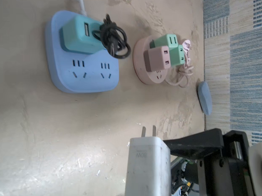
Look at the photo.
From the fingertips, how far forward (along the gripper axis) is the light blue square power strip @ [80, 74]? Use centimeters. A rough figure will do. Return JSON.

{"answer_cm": 13}

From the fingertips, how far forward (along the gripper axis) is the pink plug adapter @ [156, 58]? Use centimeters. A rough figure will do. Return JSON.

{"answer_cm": 26}

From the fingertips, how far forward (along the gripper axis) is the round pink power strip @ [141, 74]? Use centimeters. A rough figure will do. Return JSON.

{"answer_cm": 25}

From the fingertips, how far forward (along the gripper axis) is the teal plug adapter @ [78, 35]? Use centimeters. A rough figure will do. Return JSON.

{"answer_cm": 11}

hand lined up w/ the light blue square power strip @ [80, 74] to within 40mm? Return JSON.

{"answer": false}

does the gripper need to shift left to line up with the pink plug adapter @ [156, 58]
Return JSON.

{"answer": false}

